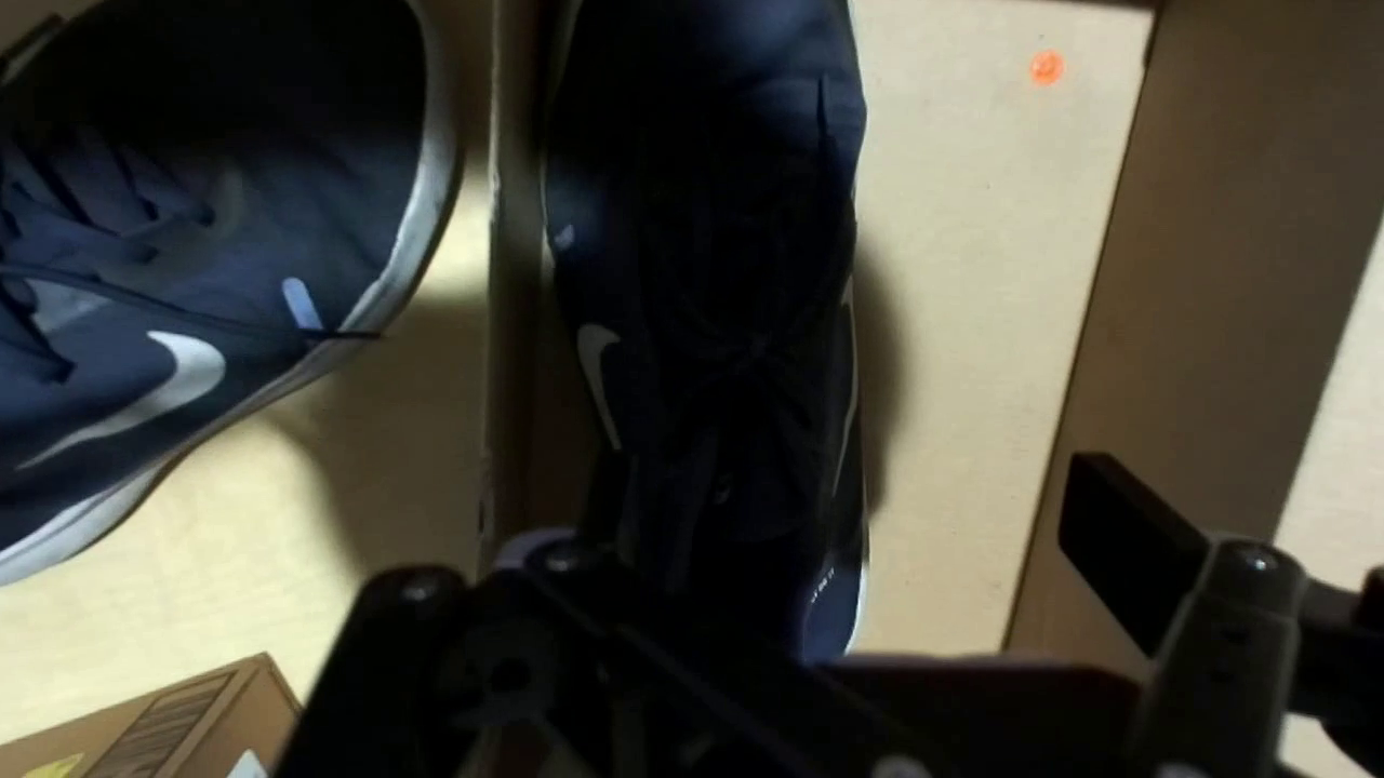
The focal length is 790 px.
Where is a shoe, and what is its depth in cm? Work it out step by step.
Pixel: (708, 101)
Edges: (570, 331), (853, 329)
Size in pixels = sqrt((853 - 570)^2 + (331 - 329)^2) = 283 px
Physical size: about 9.0 cm
Depth = focal length * physical size / size in pixels = 790 * 9.0 / 283 = 25.1 cm
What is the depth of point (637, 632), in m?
0.091
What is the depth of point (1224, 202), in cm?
26.5
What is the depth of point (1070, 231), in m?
0.324
